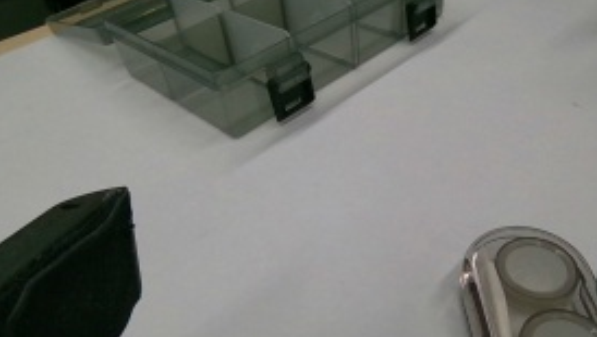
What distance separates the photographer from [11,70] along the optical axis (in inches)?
14.76

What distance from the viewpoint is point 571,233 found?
0.179 m

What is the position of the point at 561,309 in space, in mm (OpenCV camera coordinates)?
(81, 43, 136)

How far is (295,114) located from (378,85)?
54mm

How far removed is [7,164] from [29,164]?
0.014 metres

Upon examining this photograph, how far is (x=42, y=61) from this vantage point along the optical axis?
14.95 inches

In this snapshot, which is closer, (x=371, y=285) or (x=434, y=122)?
(x=371, y=285)

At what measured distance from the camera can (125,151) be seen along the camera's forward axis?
0.269m

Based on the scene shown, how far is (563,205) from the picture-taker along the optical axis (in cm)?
19.1

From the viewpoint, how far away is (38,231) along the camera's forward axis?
76mm

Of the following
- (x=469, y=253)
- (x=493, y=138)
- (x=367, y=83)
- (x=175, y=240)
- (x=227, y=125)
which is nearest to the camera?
(x=469, y=253)

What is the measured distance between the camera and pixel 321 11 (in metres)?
0.297

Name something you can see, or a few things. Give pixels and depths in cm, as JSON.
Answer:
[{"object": "case", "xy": [541, 327], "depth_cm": 13.3}, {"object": "box", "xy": [256, 31], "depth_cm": 27.6}]

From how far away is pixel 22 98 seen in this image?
13.27 inches

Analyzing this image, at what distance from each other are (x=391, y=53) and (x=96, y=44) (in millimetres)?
233

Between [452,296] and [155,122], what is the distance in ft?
0.654

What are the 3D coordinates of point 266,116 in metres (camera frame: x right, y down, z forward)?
(-0.017, -0.029, 0.267)

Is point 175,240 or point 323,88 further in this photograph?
point 323,88
